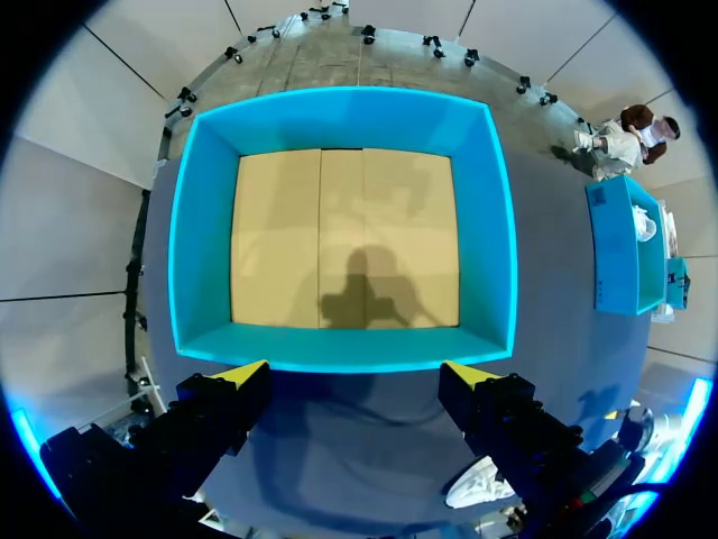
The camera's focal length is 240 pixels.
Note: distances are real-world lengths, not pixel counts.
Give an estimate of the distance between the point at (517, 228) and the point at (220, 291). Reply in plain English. Around 50.1 centimeters, point to point.
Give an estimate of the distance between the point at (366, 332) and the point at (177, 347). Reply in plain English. Around 24.5 centimeters, point to point.
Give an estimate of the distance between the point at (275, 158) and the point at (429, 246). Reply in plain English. Around 28.2 centimeters, point to point.
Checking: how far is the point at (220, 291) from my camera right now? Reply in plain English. Around 31.0 centimeters.
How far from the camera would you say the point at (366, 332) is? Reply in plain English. Its depth is about 32.0 centimeters.
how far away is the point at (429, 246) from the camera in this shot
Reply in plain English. Looks like 34.1 centimeters.
